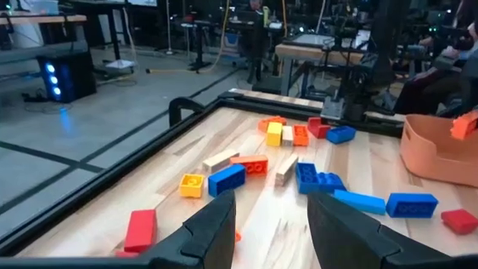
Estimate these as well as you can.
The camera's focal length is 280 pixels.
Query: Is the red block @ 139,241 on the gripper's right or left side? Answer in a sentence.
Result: The side of the gripper that the red block @ 139,241 is on is the left.
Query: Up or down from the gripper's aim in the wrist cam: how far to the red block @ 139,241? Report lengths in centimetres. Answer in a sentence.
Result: For the arm to point straight at the red block @ 139,241, its up/down shift in the gripper's own frame is 14.2 centimetres down.
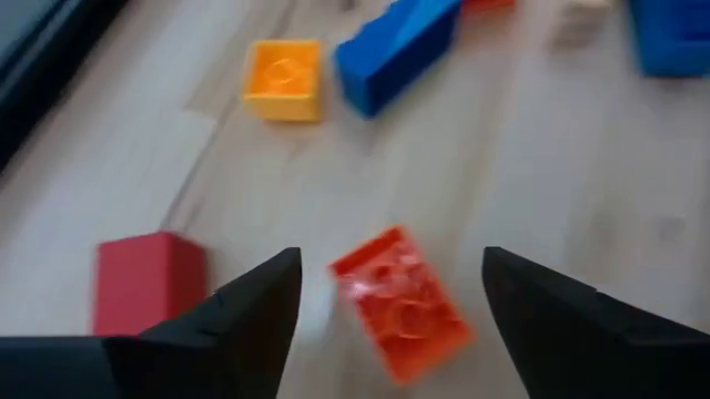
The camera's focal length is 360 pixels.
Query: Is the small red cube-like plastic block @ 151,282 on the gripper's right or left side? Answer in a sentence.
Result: The side of the gripper that the small red cube-like plastic block @ 151,282 is on is the left.
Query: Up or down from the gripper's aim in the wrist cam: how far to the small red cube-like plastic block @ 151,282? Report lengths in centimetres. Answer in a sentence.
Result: For the arm to point straight at the small red cube-like plastic block @ 151,282, its up/down shift in the gripper's own frame is 1.7 centimetres down.
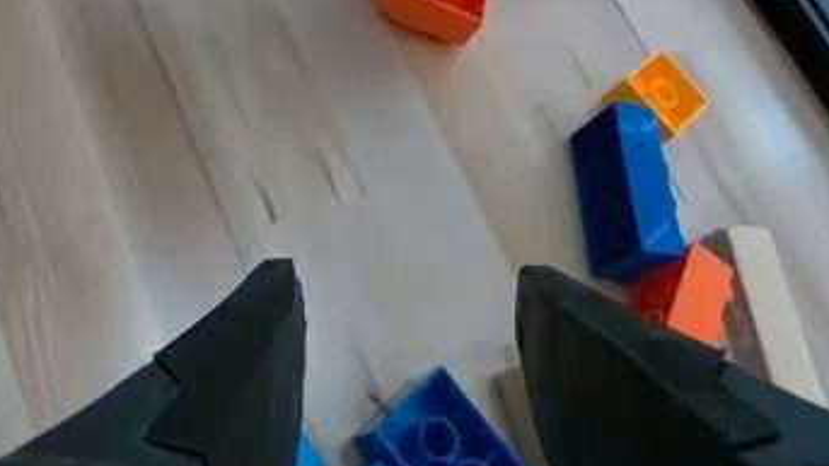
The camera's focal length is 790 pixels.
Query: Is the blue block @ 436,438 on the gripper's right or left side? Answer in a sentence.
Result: The side of the gripper that the blue block @ 436,438 is on is the right.
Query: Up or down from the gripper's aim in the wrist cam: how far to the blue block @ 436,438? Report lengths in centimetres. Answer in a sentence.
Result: For the arm to point straight at the blue block @ 436,438, its up/down shift in the gripper's own frame is 11.2 centimetres down.
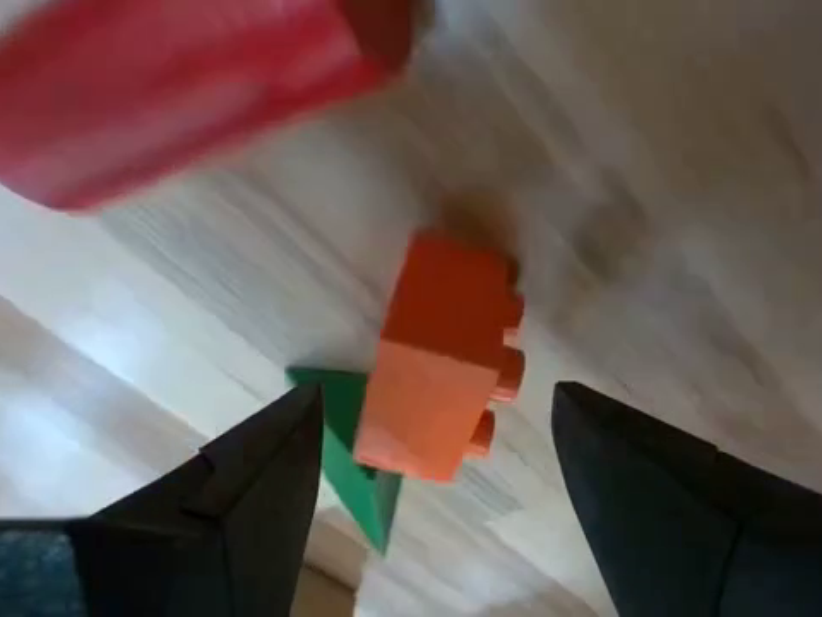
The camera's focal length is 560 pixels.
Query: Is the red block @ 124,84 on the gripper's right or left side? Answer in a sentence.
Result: The side of the gripper that the red block @ 124,84 is on is the left.
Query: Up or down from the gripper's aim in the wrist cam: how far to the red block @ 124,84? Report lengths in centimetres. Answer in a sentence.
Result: For the arm to point straight at the red block @ 124,84, its up/down shift in the gripper's own frame is 5.9 centimetres up.
